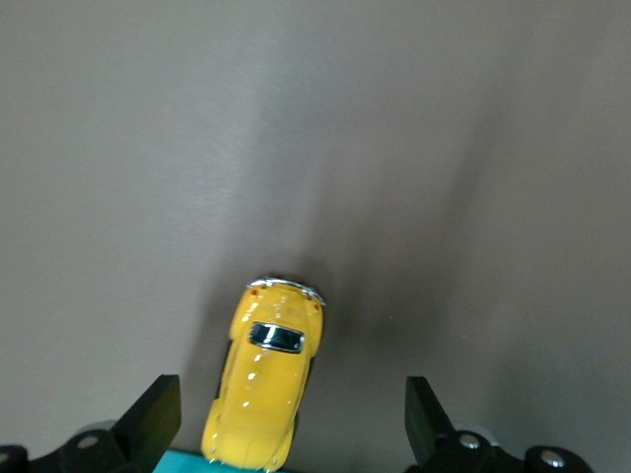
TCP lateral offset to the yellow beetle car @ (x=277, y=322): left 0.8 centimetres
the yellow beetle car ahead of fingertips along the gripper's axis: 0.8 centimetres
Up/down to aim the fingers at the yellow beetle car (camera frame): up
